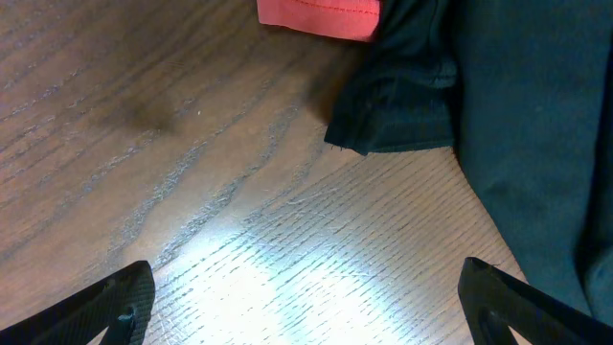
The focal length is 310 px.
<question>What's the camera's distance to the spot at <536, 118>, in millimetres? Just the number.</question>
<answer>161</answer>
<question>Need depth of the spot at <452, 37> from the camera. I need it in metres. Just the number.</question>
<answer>0.141</answer>
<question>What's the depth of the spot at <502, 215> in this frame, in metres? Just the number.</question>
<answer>0.190</answer>
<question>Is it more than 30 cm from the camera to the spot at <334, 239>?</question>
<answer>no</answer>
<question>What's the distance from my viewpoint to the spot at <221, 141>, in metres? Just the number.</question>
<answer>0.155</answer>
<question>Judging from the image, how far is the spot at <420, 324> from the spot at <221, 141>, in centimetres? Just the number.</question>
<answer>17.1</answer>
